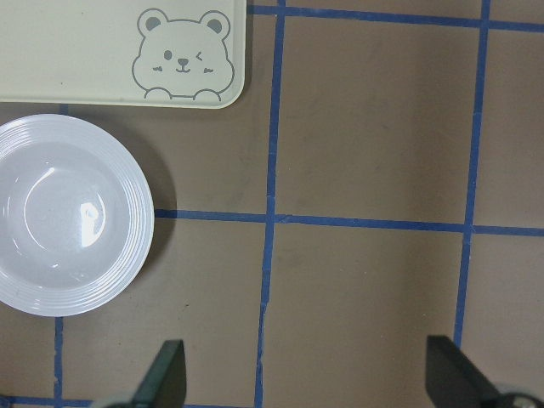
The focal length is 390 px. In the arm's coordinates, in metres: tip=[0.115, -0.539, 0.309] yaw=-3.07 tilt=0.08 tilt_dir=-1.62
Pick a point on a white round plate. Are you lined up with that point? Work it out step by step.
White round plate: pixel (76, 203)
Spot straight below the gripper: (282, 249)
Offset right in the picture ~ -0.239 m
Offset up in the picture ~ 0.059 m
Picture right, in the arm's axes = (cos(yaw), sin(yaw)) = (cos(-3.07), sin(-3.07)) = (-0.997, -0.072)
Picture up, in the arm's axes = (-sin(yaw), cos(yaw)) = (0.072, -0.997)
Move = offset right * picture right + offset up * picture up = -0.239 * (-0.997, -0.072) + 0.059 * (0.072, -0.997) = (0.243, -0.042) m
Target = tip + move = (0.115, -0.539) + (0.243, -0.042) = (0.358, -0.581) m
Distance to move = sqrt(0.243**2 + (-0.042)**2) = 0.247 m
Lined up (within 0.02 m)? 0.247 >= 0.02, so no
